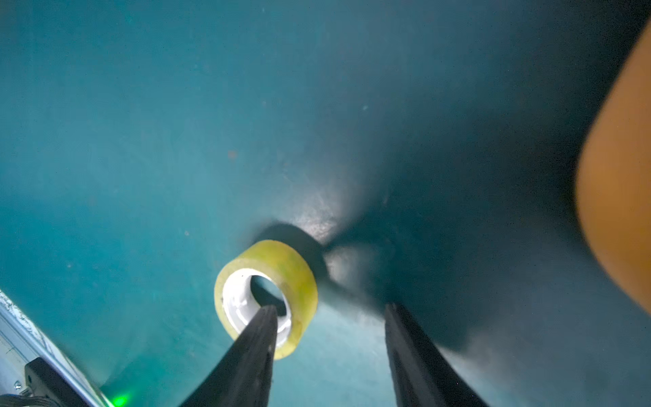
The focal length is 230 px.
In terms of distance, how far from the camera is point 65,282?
7.38 inches

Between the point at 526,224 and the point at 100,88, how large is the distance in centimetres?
21.2

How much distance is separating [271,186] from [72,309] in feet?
0.75

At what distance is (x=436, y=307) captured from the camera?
90mm

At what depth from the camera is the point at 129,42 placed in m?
0.12

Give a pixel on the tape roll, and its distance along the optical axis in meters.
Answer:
(281, 268), 0.092 meters

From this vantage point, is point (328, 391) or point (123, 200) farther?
point (123, 200)

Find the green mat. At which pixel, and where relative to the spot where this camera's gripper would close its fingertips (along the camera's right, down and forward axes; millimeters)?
[141, 141], offset (-102, -80, 32)

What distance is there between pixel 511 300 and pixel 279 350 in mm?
89

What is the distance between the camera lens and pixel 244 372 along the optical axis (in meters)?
0.06

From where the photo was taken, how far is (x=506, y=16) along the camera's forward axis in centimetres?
6.8

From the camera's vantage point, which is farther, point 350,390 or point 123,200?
point 123,200

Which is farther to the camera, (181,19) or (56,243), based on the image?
(56,243)

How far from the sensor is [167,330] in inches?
6.02

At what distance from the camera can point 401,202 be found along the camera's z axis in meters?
0.09

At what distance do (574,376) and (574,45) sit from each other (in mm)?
100

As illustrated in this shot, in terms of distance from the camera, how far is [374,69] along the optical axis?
8.2 cm

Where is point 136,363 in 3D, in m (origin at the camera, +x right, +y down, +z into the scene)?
(-0.144, 0.119, 0.175)

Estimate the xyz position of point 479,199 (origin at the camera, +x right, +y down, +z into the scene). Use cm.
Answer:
(5.4, 0.1, 7.9)
